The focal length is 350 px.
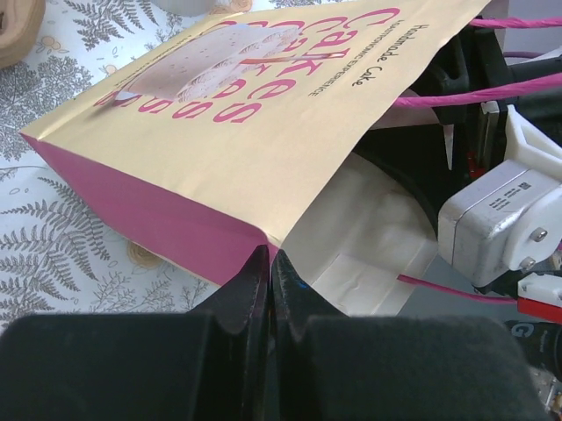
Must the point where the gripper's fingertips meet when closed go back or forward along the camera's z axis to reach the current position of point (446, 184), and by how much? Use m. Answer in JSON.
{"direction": "forward", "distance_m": 0.076}

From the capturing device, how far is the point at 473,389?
3.0cm

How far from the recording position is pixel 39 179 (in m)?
0.322

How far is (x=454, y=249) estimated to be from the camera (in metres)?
0.146

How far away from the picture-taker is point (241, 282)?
0.100m

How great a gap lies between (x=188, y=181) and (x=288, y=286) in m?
0.081

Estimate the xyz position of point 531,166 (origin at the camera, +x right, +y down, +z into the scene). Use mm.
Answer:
(102, -19, 134)

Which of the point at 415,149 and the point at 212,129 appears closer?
the point at 212,129

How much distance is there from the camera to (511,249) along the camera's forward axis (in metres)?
0.130

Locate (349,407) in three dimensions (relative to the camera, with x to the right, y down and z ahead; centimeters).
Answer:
(0.6, 1.6, 2.9)

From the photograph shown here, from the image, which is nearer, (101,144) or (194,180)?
(194,180)

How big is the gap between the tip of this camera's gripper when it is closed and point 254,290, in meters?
0.056

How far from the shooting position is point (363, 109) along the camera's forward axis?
151 millimetres

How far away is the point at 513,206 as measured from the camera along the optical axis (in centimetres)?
12.7

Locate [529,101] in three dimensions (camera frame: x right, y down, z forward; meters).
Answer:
(0.128, -0.057, 0.171)

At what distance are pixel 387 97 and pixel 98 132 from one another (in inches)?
6.76

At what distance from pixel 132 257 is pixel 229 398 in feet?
1.085

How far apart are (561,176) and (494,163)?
48mm

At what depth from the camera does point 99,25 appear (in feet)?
1.181

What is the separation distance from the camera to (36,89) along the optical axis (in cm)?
32.9

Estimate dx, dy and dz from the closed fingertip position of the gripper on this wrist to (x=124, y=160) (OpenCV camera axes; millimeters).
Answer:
(-79, -47, 34)

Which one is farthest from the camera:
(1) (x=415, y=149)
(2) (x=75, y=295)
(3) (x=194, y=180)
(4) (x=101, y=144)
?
(2) (x=75, y=295)

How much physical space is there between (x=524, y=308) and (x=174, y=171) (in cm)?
17.0

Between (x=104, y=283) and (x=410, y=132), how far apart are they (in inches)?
12.20

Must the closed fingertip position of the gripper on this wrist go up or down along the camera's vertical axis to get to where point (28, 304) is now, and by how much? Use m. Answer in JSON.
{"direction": "down", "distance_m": 0.065}

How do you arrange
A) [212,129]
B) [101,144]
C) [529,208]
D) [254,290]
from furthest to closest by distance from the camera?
[101,144] → [212,129] → [529,208] → [254,290]

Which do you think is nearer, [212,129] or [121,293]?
[212,129]
